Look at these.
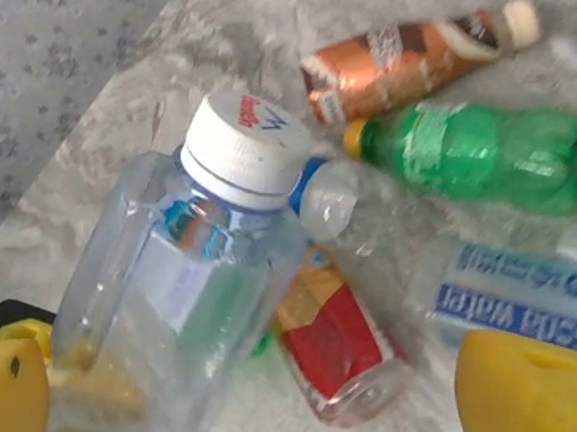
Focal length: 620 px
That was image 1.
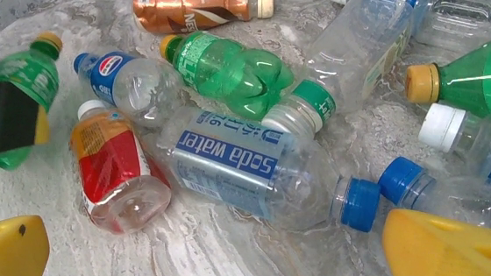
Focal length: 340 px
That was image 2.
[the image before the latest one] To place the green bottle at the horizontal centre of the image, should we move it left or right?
left
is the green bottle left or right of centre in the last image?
left
